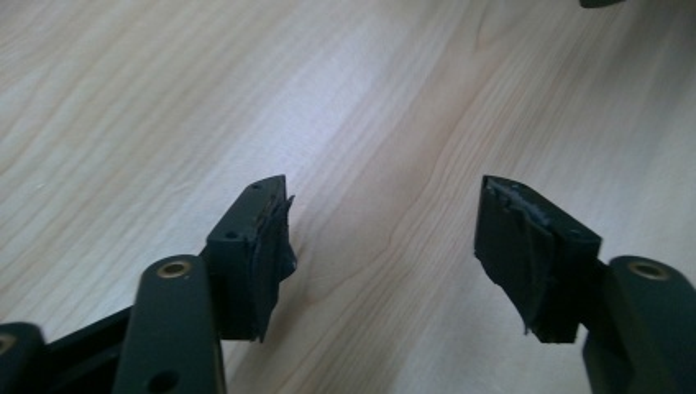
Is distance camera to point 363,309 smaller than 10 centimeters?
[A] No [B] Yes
A
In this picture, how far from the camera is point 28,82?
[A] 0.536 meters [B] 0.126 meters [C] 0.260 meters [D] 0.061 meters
B
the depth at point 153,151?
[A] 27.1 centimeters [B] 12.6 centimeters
B
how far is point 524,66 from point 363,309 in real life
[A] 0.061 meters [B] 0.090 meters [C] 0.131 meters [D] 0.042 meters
C
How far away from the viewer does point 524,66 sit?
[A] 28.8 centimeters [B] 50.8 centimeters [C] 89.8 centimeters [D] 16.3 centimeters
D
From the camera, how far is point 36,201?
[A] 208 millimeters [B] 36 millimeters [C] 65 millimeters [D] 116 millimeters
D
